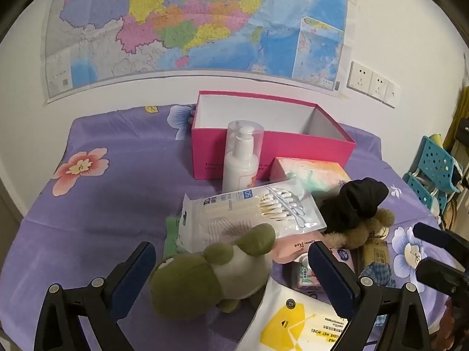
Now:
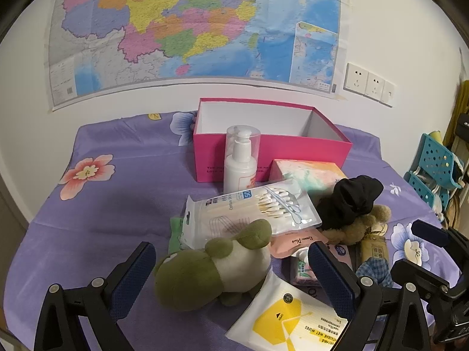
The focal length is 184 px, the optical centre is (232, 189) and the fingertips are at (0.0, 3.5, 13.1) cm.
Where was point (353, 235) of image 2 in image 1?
[356, 239]
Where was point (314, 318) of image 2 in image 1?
[318, 319]
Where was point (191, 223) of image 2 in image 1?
[188, 224]
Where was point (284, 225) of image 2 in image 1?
[286, 228]
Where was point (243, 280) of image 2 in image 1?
[244, 287]
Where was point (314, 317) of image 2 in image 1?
[318, 319]
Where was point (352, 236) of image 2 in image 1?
[354, 240]
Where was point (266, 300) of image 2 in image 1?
[270, 308]
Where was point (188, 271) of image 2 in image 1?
[185, 278]
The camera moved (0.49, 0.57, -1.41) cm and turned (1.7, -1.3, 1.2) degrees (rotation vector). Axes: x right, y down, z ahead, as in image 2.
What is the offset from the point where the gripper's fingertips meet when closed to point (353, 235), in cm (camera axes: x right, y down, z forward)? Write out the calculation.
In image 1: (356, 239)
Lens distortion: too large to triangulate
Depth ≈ 19.7 cm
Right of the camera ≈ 15.8 cm
Down from the camera ≈ 6.0 cm
From the fingertips = (right, down, depth) − fingertips = (15.8, 6.0, 19.7) − (0.0, 3.5, 13.1) = (15.8, 2.5, 6.6) cm
If I closed now, would that point be between the fingertips? no
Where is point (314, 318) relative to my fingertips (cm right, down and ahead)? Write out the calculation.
In image 1: (318, 319)
Lens distortion: too large to triangulate
Depth ≈ 13.6 cm
Right of the camera ≈ 8.1 cm
Down from the camera ≈ 12.7 cm
From the fingertips = (right, down, depth) − fingertips = (8.1, 12.7, 13.6) − (0.0, 3.5, 13.1) = (8.1, 9.2, 0.5) cm
If I closed now, would that point be between the fingertips? no
